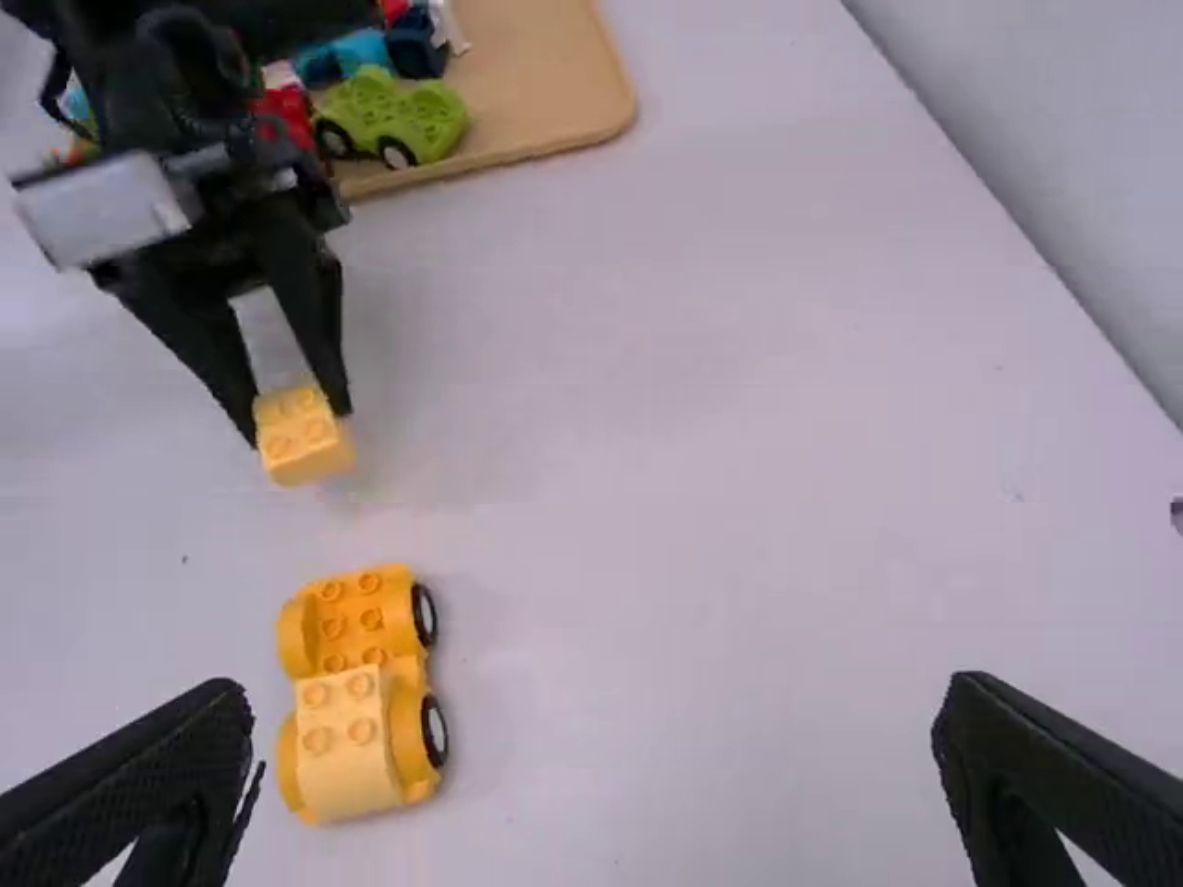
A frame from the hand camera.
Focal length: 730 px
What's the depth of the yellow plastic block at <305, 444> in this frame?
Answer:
About 29.2 cm
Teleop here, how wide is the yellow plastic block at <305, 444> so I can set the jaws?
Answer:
About 3.4 cm
